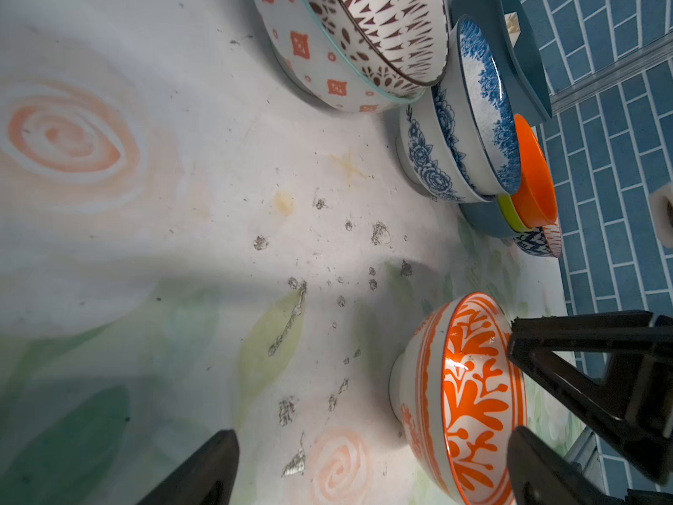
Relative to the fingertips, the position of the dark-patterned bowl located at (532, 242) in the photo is higher.
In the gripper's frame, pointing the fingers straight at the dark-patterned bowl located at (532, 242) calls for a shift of 20.8 centimeters to the right and 4.9 centimeters down.
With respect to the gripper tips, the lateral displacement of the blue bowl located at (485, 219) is 12.1 centimeters to the right.
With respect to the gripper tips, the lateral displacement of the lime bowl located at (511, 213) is 13.9 centimeters to the right.
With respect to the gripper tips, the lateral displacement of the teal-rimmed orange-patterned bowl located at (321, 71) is 2.3 centimeters to the left.
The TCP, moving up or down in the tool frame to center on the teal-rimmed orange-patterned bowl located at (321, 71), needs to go 10.5 centimeters up.
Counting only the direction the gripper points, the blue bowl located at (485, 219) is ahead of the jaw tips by 23.1 centimeters.
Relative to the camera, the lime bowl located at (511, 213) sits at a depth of 28.3 centimeters.
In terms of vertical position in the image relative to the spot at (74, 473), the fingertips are further up.
